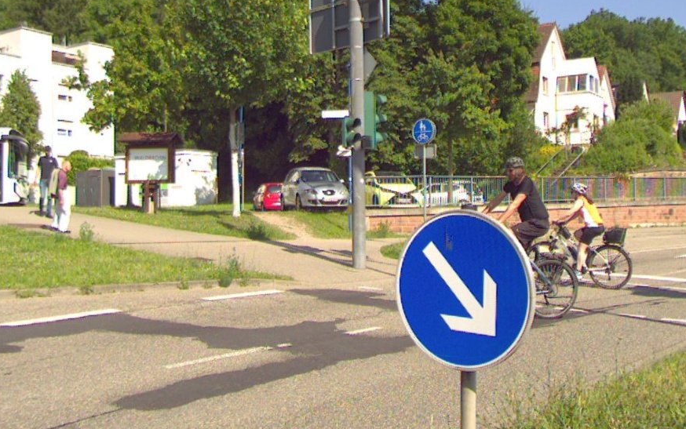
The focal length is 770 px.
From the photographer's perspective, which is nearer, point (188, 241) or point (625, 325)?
point (625, 325)

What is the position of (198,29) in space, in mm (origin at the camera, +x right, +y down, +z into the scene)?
(-4047, -4972, 21219)

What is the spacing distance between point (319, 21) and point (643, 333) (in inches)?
402

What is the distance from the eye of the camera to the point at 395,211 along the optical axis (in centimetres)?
2482

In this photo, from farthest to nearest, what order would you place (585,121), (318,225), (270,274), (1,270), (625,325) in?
1. (585,121)
2. (318,225)
3. (270,274)
4. (1,270)
5. (625,325)

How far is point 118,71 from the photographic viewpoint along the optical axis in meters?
26.2

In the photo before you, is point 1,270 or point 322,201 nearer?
point 1,270

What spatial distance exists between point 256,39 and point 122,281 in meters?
11.1

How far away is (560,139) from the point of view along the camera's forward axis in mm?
47949

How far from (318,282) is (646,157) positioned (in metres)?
39.0

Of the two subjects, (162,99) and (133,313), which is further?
(162,99)

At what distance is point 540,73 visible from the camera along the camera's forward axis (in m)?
55.5

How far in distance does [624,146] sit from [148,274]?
38.6 metres

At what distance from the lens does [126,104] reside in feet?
77.9

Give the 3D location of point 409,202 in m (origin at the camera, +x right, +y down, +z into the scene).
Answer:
(2.24, -0.40, 26.62)

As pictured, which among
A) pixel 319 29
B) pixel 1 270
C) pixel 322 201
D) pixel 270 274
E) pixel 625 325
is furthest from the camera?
pixel 322 201

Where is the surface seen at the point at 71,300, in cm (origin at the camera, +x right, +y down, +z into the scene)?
(-363, 110, 1018)

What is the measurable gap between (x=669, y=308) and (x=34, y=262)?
9.58 metres

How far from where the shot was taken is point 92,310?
9176 mm

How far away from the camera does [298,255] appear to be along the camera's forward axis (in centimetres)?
1605

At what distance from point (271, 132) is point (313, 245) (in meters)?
35.2

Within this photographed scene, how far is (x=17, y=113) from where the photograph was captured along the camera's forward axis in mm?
48665

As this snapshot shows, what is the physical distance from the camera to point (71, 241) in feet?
49.1
